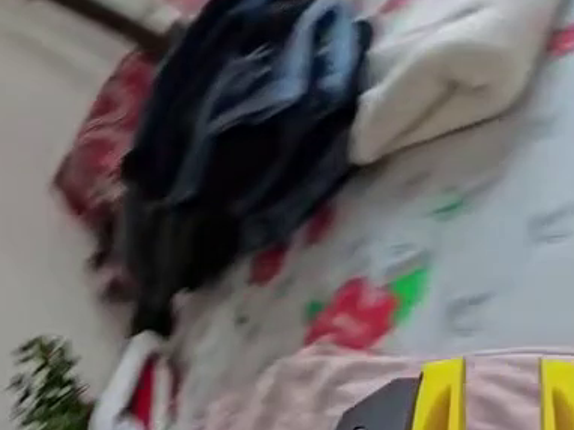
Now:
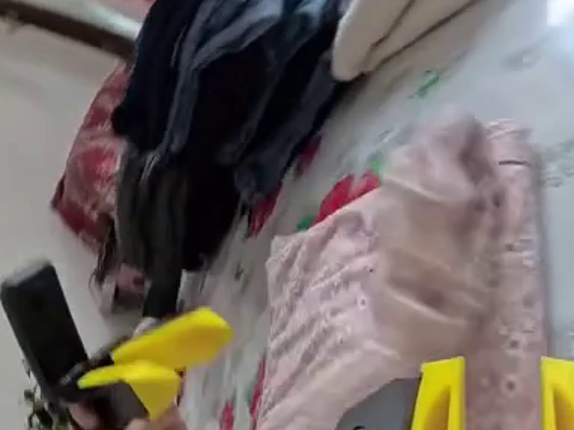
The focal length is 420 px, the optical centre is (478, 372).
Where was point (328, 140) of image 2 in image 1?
[342, 215]
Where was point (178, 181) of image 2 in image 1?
[183, 219]
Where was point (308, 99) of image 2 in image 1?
[324, 168]
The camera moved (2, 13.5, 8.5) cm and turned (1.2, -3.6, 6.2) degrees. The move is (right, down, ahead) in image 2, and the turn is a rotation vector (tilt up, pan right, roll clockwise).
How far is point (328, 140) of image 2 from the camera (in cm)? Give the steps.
Match in image 1: (342, 215)
Lens distortion: too large to triangulate
Estimated depth: about 53.6 cm
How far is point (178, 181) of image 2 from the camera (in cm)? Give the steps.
Match in image 1: (183, 219)
Lens distortion: too large to triangulate
Estimated depth: about 59.9 cm
